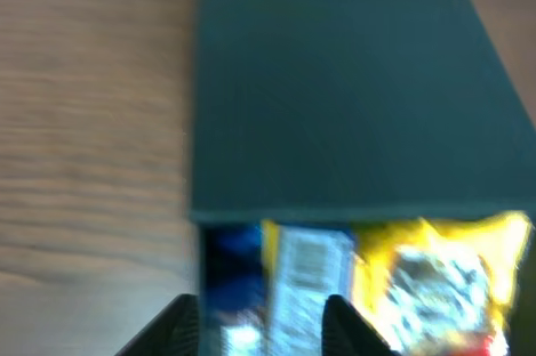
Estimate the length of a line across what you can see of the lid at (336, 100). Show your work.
True span ≈ 19.3 cm
Endpoints: (194, 100), (519, 100)
Span in pixels = 519 - 194 = 325 px
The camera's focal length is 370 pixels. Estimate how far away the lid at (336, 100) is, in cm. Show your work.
Distance = focal length * true span / span in pixels = 370 * 19.3 / 325 = 22.0 cm
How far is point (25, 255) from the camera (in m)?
0.24
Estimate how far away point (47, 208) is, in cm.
24.1
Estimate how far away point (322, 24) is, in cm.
24.0
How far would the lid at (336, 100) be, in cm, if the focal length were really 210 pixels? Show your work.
Distance = focal length * true span / span in pixels = 210 * 19.3 / 325 = 12.5 cm
